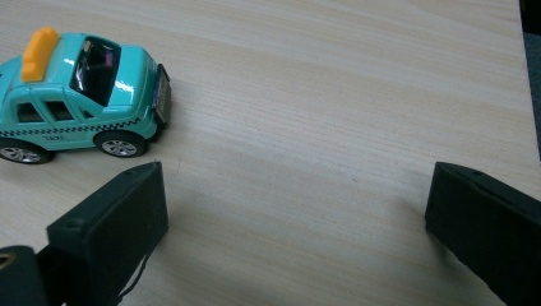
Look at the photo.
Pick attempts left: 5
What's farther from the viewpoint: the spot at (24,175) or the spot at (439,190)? the spot at (24,175)
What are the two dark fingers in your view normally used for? They are used to grip and hold objects.
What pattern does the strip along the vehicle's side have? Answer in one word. Checkered
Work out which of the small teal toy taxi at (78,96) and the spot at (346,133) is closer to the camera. the small teal toy taxi at (78,96)
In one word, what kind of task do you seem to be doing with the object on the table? Grasping
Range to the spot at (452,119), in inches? ~4.6 inches
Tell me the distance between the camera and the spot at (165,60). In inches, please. ~5.3 inches
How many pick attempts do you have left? You have 5 pick attempts left.
